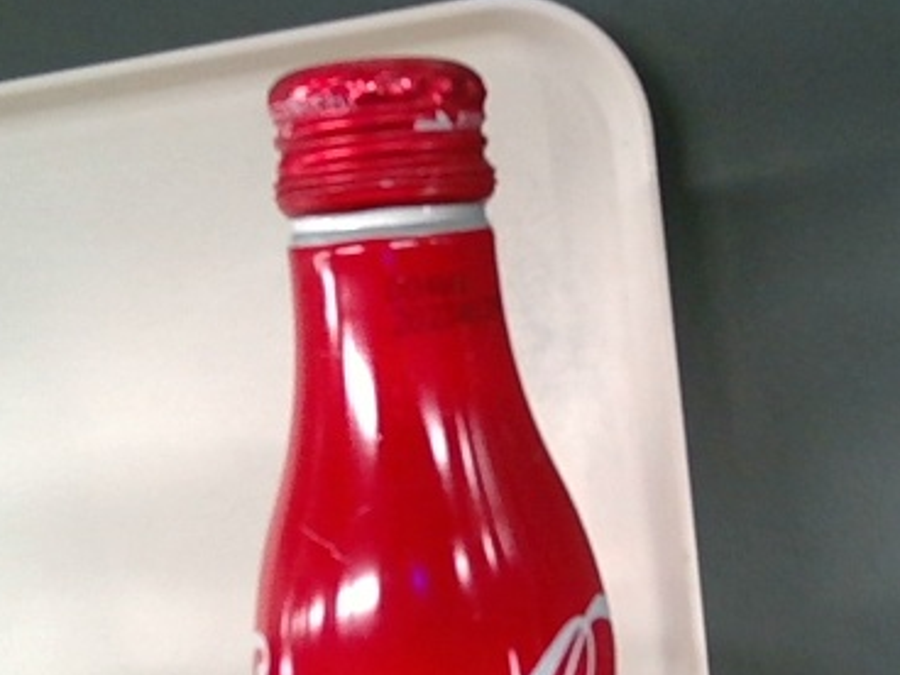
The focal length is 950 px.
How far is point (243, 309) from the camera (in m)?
0.243
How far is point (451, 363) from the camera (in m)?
0.111
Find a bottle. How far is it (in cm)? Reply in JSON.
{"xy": [434, 659], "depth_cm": 10.7}
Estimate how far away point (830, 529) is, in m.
0.230
